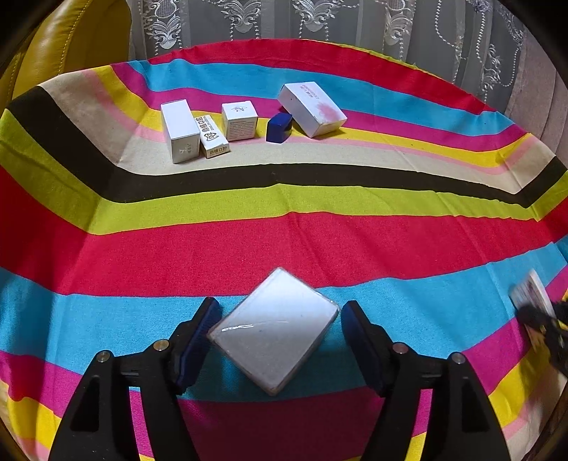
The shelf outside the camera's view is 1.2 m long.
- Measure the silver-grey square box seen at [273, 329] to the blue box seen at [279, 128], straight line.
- 24.9 cm
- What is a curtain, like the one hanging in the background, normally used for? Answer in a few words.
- Covering a window or doorway
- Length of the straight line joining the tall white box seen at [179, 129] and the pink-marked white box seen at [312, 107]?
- 17.6 cm
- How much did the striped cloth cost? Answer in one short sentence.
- I can't tell from the photo how much the cloth cost.
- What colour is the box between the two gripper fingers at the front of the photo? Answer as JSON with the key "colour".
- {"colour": "white"}
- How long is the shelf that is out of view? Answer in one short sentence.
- The shelf is 1.2 m long.
